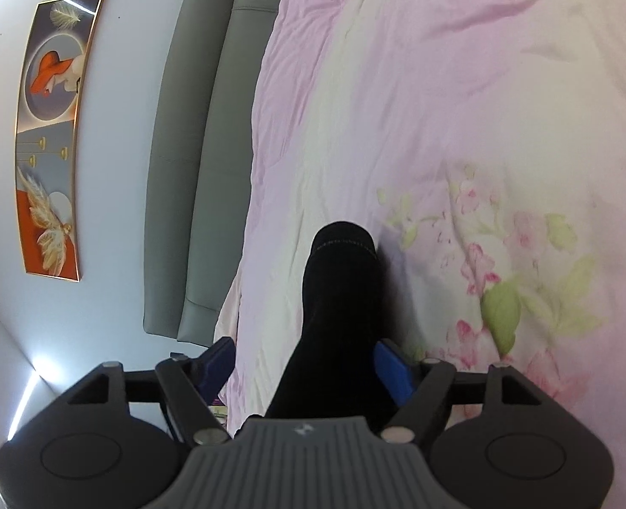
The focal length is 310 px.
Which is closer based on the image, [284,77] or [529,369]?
[529,369]

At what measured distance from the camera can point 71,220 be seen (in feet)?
4.24

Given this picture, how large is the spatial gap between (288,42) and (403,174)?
2.015ft

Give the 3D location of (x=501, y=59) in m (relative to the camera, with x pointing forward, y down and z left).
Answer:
(0.160, -0.137, -0.131)

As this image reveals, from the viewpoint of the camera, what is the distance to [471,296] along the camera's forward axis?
7.17 inches

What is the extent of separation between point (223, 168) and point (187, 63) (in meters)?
0.46

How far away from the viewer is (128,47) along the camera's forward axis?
98.3 cm

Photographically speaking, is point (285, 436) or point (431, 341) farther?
point (431, 341)

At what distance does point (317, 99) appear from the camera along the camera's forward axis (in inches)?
21.56

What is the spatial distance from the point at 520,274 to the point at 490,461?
0.440ft

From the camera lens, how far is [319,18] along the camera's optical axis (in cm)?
57.5

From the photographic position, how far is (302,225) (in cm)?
56.1

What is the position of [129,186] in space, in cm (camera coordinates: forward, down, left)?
(131.3, -33.3, 87.3)

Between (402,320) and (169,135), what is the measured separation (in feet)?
4.03

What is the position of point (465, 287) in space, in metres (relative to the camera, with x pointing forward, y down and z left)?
(0.189, 0.020, -0.099)

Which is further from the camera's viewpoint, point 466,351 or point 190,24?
point 190,24

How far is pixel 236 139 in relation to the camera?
1109 millimetres

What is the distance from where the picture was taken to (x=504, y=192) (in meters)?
0.17

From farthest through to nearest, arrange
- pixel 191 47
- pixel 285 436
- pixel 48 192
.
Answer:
pixel 48 192 > pixel 191 47 > pixel 285 436

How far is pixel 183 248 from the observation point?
1.39m

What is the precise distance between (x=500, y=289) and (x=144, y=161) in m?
1.49

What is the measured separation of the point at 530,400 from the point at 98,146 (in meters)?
1.63

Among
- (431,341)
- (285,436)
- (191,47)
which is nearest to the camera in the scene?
(285,436)
